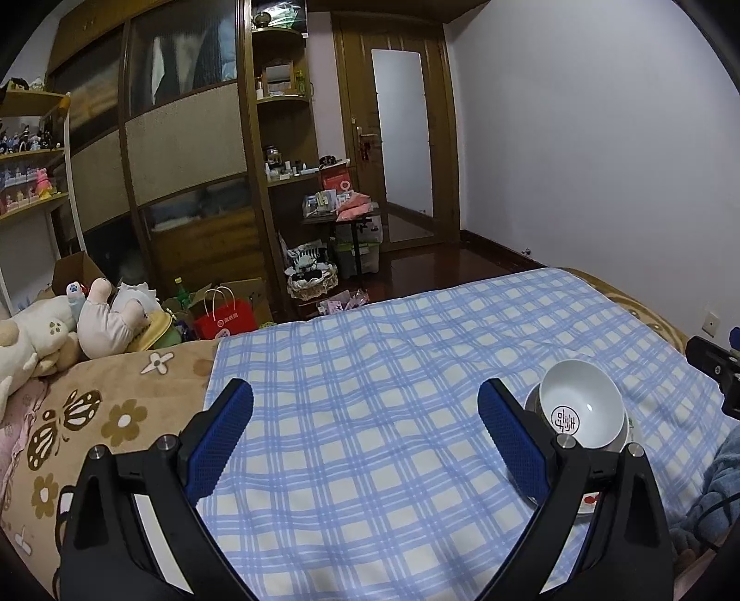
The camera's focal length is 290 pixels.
Input: Hey, which is nearer the camera, the top bowl at <581, 404> or the blue checked cloth at <370, 351>?
Output: The top bowl
Input: How far off is the surface at <490, 110> from whoever took this picture?
Output: Approximately 1.52 m
Input: Estimate how far from the lens the surface at <445, 273> is.
Output: Approximately 1.83 m
Input: Say which is more distant from the camera: the surface at <453, 373> or the surface at <256, 217>.
Output: The surface at <256, 217>
Input: How far away does the surface at <398, 232> sit from the point where this was shot?
Output: Approximately 2.25 m
Input: The surface at <379, 56> is how far from the camera?
Output: Approximately 1.57 m
Input: Looking at this photo, what's the depth of the surface at <272, 484>?
Output: Approximately 0.27 m
